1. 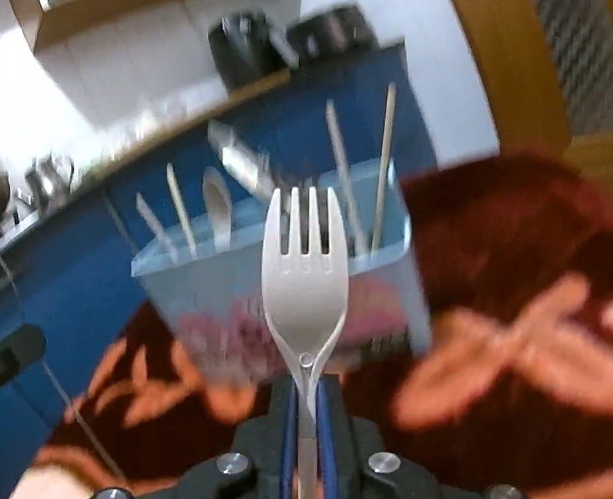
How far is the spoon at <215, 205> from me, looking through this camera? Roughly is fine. Roughly 0.28 m
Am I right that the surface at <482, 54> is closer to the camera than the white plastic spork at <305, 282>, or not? No
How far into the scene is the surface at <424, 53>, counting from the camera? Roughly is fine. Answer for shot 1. Roughly 1.37 m
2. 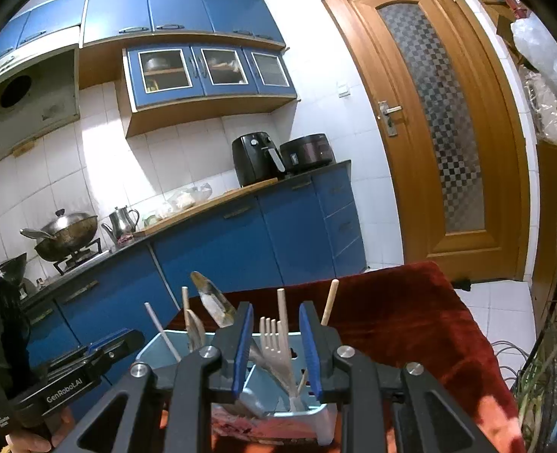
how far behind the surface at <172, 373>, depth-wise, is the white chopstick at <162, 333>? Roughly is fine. Roughly 0.16 m
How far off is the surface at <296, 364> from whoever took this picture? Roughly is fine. Roughly 0.19 m
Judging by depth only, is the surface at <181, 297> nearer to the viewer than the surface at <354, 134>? Yes
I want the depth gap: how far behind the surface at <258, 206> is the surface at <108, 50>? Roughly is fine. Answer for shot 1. Roughly 0.86 m
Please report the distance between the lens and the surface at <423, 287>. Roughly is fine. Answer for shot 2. Roughly 0.31 m
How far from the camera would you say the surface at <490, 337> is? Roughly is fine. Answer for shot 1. Roughly 0.22 m
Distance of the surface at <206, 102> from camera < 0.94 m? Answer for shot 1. No
